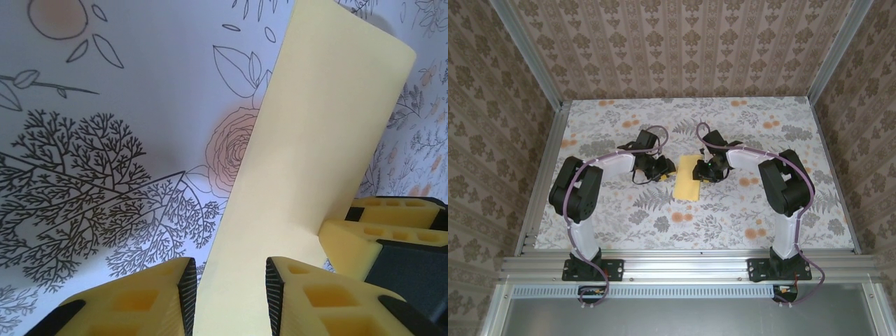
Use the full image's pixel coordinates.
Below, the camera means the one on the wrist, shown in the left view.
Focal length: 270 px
Say how far the paper at (315, 140) is from the surface at (43, 243).
(a) 2.3 inches
(b) 5.0 inches
(c) 7.5 inches
(d) 3.4 inches

(b)

what is distance of the paper at (315, 140) to the camera
(a) 3.2 inches
(b) 5.8 inches

(b)

The surface at (188, 191) is how far from the camera?
(a) 4.3 inches
(b) 8.6 inches

(a)

When you look at this photo, can you tell me which of the two, the surface at (419, 178) or the surface at (248, 146), is positioned farther away from the camera that took it?
(a) the surface at (248, 146)
(b) the surface at (419, 178)

(b)

Say which is more distant from the camera: the surface at (43, 243) or the surface at (428, 145).
(a) the surface at (428, 145)
(b) the surface at (43, 243)

(a)

Is it the surface at (138, 121) or the surface at (432, 238) that's farther from the camera?
(a) the surface at (432, 238)
(b) the surface at (138, 121)

(a)

